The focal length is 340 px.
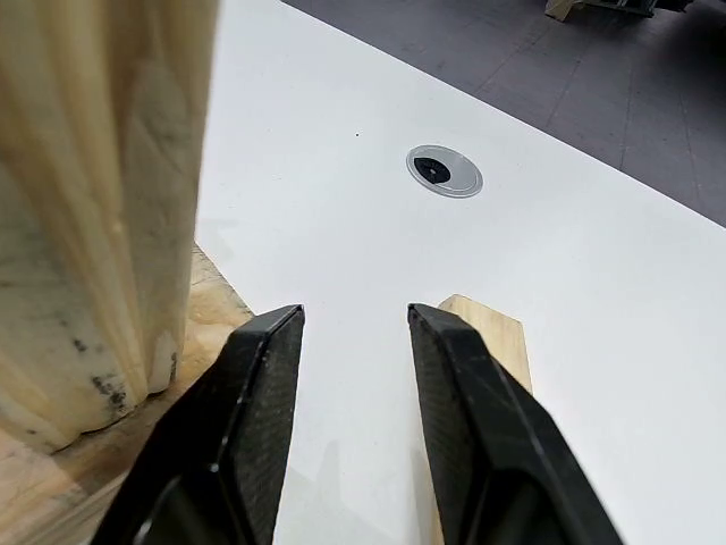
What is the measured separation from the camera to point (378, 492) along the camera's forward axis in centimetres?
15.2

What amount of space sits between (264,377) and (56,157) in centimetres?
5.1

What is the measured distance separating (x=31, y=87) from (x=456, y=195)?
0.887ft

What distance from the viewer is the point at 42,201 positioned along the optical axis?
60 millimetres

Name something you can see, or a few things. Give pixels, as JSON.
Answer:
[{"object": "loose leg", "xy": [489, 332]}]

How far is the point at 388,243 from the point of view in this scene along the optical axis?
242 mm

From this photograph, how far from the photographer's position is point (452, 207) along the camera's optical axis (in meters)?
0.28

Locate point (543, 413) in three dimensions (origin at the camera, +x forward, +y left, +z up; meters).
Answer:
(0.061, -0.033, -0.021)

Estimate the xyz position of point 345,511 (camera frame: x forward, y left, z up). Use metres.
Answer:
(0.141, 0.005, -0.088)

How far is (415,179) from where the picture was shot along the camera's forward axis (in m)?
0.29

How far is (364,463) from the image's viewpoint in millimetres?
162

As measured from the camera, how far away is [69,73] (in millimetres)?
62

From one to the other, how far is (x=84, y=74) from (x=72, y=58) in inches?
0.73

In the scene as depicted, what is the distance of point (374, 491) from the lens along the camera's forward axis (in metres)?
0.15
